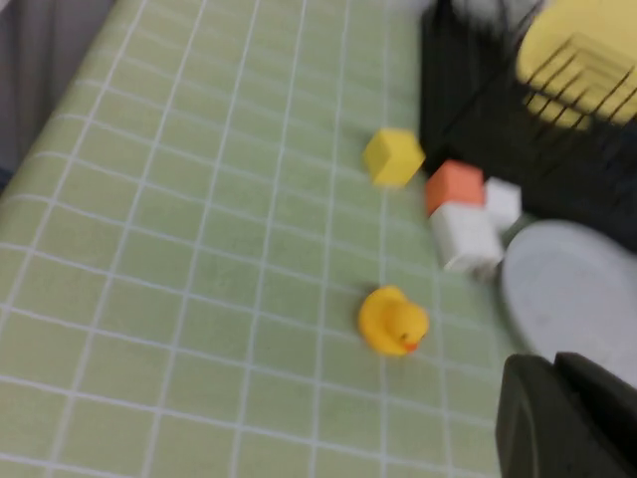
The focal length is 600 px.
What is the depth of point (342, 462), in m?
0.38
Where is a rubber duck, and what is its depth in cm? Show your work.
Pixel: (393, 318)
Endpoints: (363, 300), (418, 345)
Apparent size = sqrt((418 - 363)**2 + (345 - 300)**2) = 71 px
Physical size ~ 5.2 cm
Depth = focal length * physical size / apparent size = 600 * 5.2 / 71 = 43.9 cm
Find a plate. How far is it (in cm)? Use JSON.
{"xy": [572, 290], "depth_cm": 54.8}
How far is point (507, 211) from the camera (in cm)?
53.6
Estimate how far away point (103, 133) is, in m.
0.45
